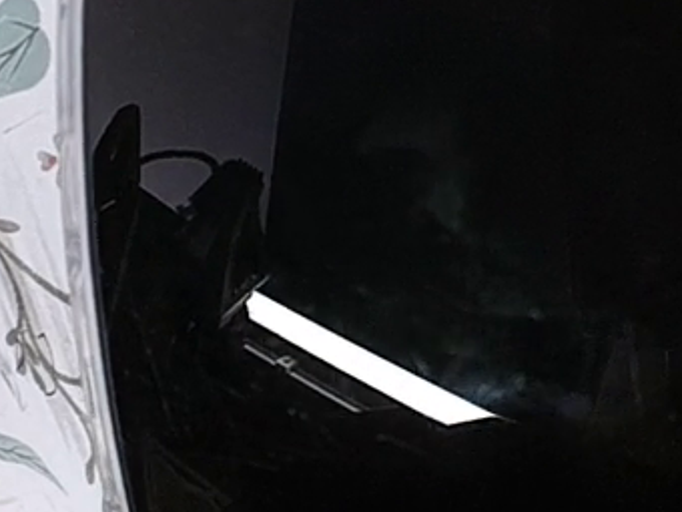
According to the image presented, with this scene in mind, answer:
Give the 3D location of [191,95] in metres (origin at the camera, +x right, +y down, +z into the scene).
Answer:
(-0.023, -0.024, 0.101)

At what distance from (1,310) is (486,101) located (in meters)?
0.10

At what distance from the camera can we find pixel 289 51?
95mm

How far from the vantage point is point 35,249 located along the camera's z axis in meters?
0.12

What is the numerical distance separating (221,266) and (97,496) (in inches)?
2.32

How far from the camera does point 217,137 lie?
0.330 feet

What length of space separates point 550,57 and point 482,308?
35mm

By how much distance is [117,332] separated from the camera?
11.2 centimetres

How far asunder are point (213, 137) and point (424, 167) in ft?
0.11

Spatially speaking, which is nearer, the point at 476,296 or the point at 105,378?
the point at 476,296

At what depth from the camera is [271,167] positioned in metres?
0.10

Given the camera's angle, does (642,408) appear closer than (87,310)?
Yes

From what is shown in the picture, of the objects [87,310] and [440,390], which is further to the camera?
[87,310]

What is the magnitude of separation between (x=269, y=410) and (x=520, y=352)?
38mm

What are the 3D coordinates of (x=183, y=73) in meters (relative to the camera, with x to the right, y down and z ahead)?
(-0.025, -0.028, 0.101)

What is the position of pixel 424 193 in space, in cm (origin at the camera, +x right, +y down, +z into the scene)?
(1.1, -0.8, 9.1)

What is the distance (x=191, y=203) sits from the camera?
0.10 metres

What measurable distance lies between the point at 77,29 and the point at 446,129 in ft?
0.22

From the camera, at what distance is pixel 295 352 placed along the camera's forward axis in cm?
9.9

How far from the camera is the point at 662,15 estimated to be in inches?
3.04

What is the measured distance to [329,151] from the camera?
9.5 cm
